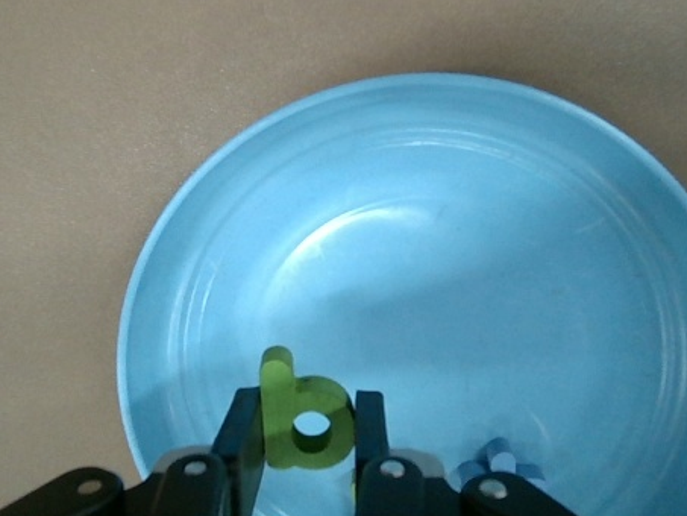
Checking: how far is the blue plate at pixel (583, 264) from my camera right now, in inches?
7.8 in
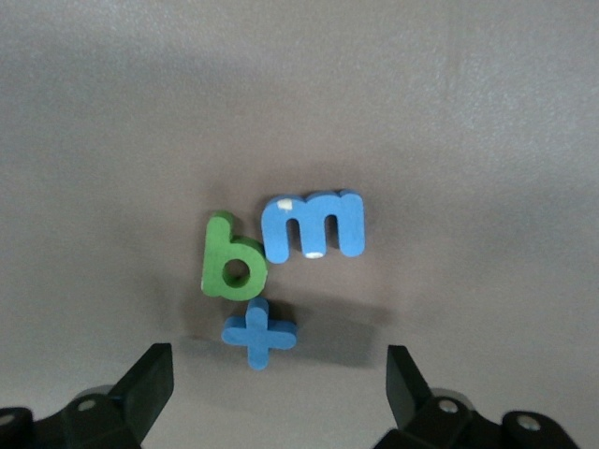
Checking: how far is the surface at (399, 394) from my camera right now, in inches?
5.1 in
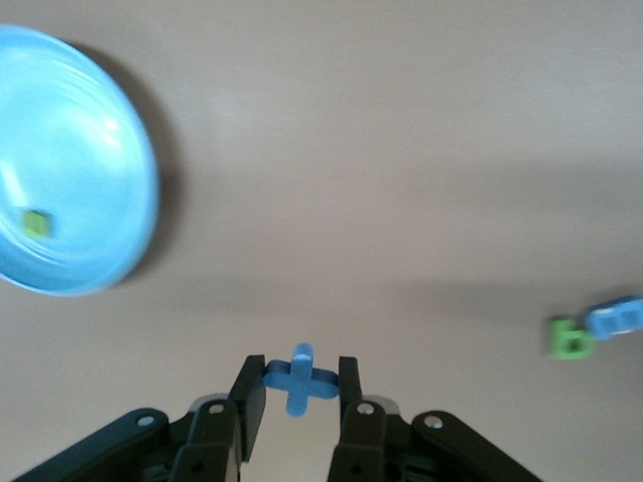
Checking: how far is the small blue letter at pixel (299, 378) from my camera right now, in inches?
5.9 in
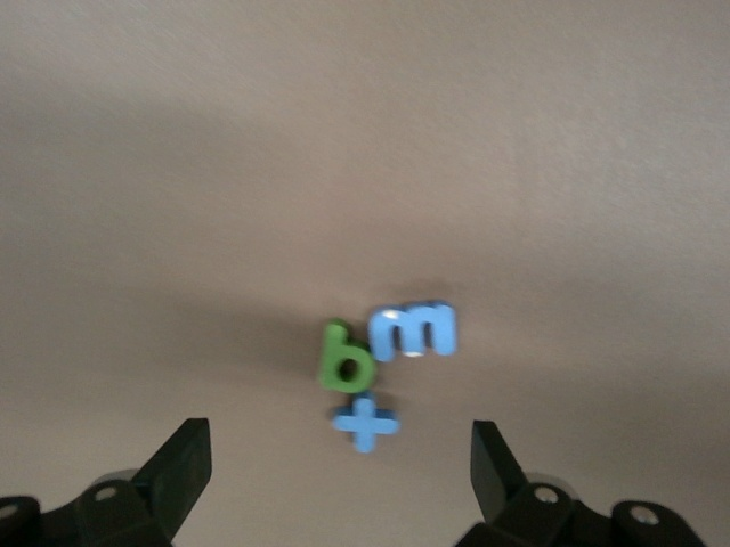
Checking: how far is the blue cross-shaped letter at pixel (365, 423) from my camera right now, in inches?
8.1 in
